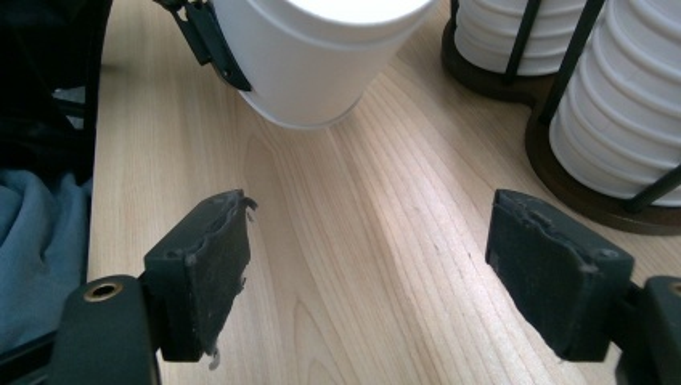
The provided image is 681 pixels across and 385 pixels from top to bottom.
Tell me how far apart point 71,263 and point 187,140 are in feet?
0.365

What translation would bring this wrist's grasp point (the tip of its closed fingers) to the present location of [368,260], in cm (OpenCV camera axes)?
(0.7, 2.9, 8.1)

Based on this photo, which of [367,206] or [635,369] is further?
[367,206]

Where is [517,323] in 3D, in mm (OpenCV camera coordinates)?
(85, 62, 164)

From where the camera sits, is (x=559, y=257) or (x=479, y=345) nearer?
(x=559, y=257)

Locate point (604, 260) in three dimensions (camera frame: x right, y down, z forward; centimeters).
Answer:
(5.0, 1.3, 6.5)

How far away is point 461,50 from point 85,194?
0.297m

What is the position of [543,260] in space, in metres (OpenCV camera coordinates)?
(0.045, 0.015, 0.076)

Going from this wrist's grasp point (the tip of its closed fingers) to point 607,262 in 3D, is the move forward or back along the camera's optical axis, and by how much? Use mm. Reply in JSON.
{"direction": "back", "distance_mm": 48}

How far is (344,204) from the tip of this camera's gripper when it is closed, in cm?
10.1

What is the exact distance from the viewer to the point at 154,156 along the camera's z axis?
0.866 ft

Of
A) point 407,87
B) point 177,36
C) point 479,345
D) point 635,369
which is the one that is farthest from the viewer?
point 177,36

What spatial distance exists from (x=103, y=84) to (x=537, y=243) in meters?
0.378

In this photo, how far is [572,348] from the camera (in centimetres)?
7.0

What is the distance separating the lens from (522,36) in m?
0.192

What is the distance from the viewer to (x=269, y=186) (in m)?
0.230

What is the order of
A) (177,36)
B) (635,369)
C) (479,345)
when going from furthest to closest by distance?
(177,36), (479,345), (635,369)

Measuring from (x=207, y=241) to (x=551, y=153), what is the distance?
192 mm

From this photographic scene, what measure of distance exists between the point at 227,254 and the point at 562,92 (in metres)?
0.190

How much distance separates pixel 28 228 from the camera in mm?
217

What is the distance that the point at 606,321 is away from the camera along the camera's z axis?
0.067 metres

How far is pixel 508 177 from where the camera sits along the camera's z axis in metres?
0.202

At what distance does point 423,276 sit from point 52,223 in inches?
9.87

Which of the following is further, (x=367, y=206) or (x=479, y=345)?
(x=367, y=206)

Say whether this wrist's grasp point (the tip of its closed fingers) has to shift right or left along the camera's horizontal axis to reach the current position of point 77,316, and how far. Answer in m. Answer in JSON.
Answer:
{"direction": "left", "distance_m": 0.052}

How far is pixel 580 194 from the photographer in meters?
0.179

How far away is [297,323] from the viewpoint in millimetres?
183
